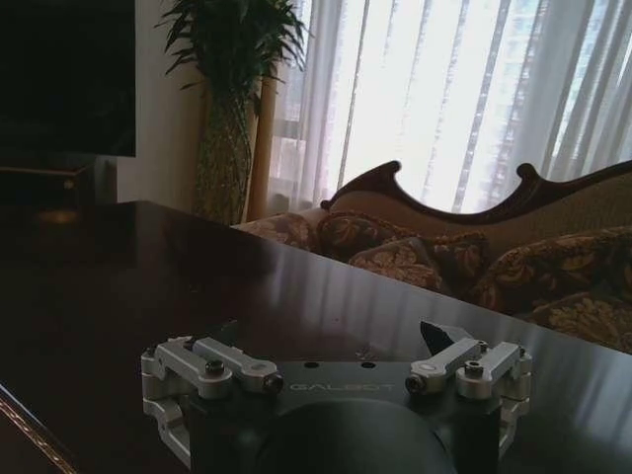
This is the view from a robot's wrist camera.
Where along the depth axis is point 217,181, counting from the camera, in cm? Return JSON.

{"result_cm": 215.2}

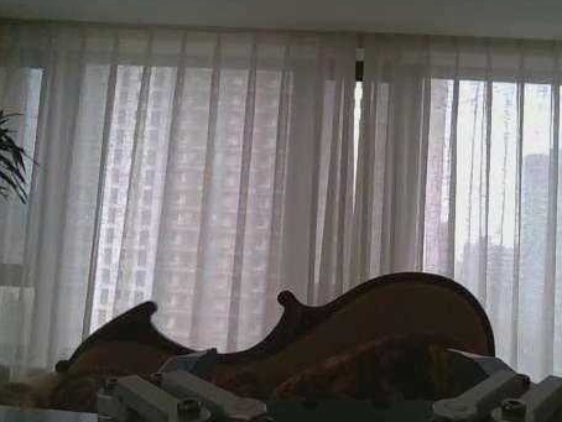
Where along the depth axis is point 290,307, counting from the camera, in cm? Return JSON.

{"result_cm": 182.1}

